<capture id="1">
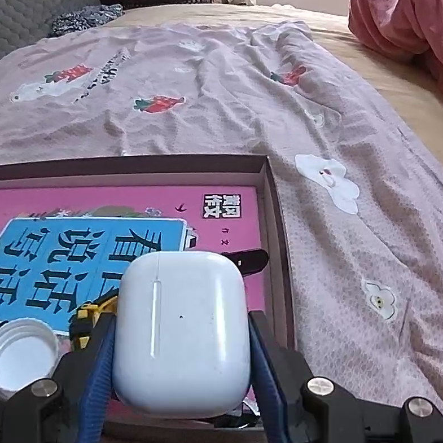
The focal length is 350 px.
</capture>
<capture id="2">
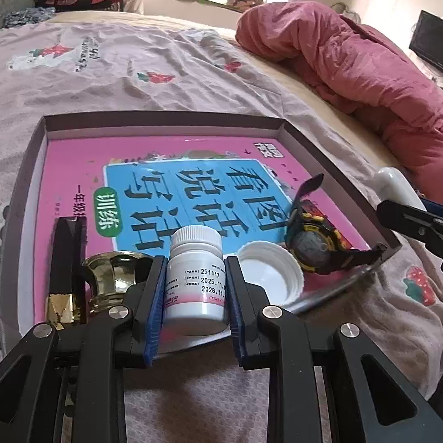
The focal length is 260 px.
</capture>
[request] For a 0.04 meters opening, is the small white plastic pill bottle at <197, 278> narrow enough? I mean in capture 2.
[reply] Yes
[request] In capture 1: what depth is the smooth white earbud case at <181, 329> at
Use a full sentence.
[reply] The camera sees the smooth white earbud case at <181, 329> at a depth of 0.103 meters.
